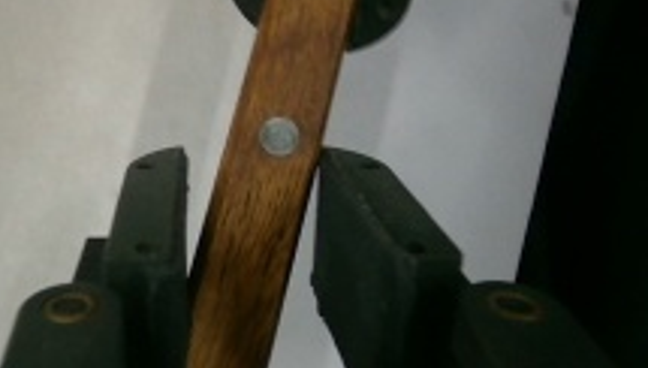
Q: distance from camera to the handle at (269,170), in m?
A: 0.087 m
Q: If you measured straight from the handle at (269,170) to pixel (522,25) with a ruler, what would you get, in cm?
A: 8.7 cm
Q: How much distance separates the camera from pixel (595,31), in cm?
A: 18.0 cm
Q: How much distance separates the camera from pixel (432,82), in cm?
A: 14.9 cm
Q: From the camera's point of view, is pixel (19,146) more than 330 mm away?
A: no
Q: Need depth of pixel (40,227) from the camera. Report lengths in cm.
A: 13.9 cm
